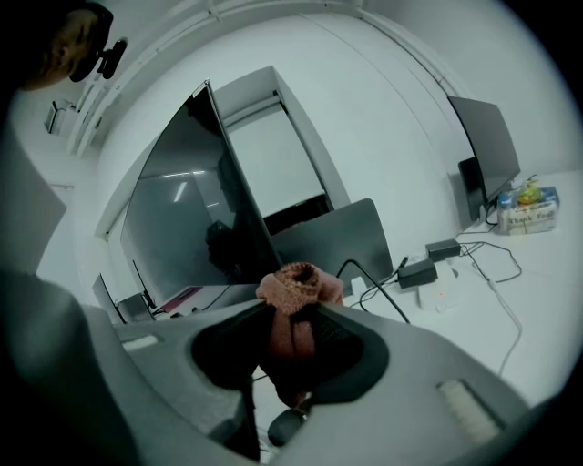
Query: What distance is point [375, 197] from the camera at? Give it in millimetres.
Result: 418 mm
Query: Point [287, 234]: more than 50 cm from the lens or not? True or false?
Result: false
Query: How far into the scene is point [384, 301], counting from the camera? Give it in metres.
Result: 0.283 m
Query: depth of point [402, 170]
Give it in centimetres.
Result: 41.1 cm
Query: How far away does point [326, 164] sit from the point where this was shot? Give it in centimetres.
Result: 48.4 cm
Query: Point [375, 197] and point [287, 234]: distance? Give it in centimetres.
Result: 32.7 cm
